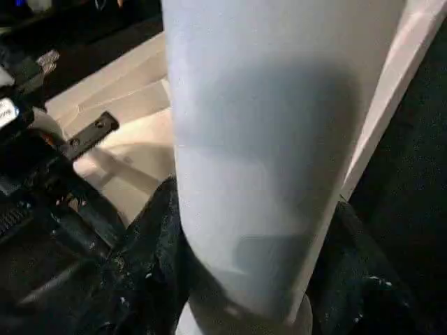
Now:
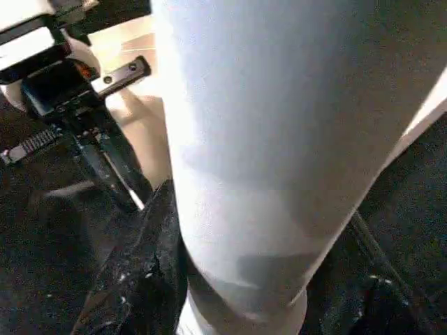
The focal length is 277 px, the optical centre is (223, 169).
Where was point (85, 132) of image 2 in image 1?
[58, 202]
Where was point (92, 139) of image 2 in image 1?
[67, 207]
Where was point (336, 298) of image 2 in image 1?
on the gripper
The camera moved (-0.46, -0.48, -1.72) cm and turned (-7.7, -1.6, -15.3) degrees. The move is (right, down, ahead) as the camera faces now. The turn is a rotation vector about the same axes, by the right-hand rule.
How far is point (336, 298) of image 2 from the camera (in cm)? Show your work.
Same point in image 1: it moves with the camera, so can't triangulate
Depth by eye ≈ 7.5 cm
